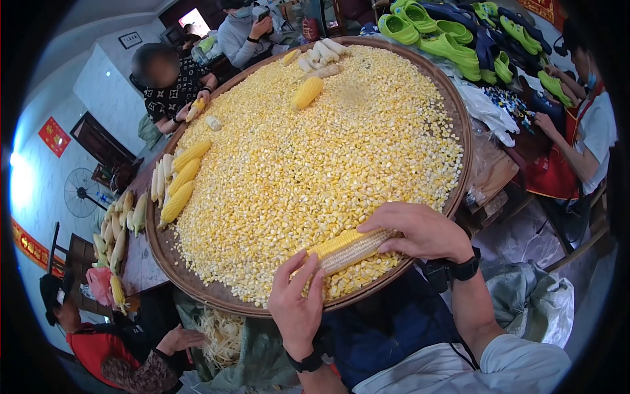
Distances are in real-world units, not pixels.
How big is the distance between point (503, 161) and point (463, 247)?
0.369m

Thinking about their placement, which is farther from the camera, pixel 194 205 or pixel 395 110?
pixel 194 205

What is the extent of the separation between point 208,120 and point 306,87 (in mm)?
491

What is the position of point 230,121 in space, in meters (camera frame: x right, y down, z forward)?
(-0.356, -0.292, 0.740)

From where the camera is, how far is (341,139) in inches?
20.51

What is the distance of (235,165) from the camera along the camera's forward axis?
58.8cm

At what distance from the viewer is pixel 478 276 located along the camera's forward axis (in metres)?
0.225

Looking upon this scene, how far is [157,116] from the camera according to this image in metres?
0.882

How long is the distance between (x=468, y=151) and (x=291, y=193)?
41.5 cm

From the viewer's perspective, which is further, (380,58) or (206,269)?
(380,58)

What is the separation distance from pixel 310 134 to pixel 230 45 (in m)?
0.956

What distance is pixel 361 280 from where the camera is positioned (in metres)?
0.324

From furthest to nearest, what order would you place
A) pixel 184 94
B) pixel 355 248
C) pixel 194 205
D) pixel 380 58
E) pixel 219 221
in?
pixel 184 94
pixel 380 58
pixel 194 205
pixel 219 221
pixel 355 248

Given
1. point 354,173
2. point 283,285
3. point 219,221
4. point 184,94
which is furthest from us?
point 184,94

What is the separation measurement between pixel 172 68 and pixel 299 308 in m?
1.305

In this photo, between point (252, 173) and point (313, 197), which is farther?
point (252, 173)

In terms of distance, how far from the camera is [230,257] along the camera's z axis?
44.2cm

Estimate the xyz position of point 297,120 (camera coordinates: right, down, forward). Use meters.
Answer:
(-0.060, -0.226, 0.600)

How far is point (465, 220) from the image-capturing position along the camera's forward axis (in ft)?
1.522

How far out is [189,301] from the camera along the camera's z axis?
2.244ft

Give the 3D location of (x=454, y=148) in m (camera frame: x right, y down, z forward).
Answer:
(0.324, -0.104, 0.384)

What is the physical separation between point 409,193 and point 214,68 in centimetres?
216.7

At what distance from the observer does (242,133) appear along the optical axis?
66.7 cm
